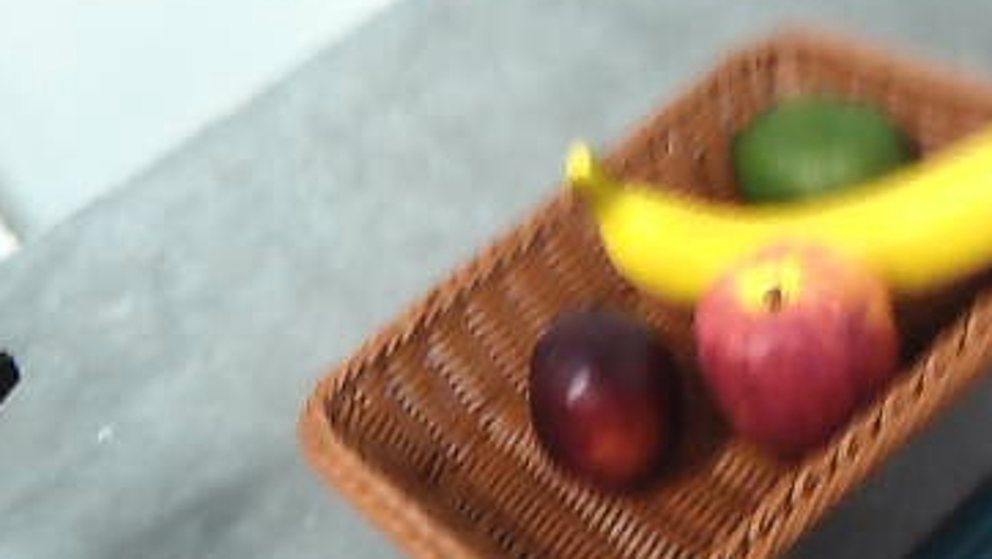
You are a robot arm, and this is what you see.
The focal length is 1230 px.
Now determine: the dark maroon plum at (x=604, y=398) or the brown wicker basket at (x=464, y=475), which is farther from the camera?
The brown wicker basket.
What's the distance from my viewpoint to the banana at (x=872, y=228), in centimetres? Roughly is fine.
Estimated at 45 centimetres.
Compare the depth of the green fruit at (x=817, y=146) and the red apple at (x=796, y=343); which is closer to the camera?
The red apple is nearer.
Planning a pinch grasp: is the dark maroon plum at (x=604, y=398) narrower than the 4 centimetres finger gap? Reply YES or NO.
NO.
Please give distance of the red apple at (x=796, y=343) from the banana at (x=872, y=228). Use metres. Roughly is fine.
Best guess: 0.07 metres.
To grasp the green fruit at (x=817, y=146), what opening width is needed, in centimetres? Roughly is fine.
It's about 7 centimetres across.
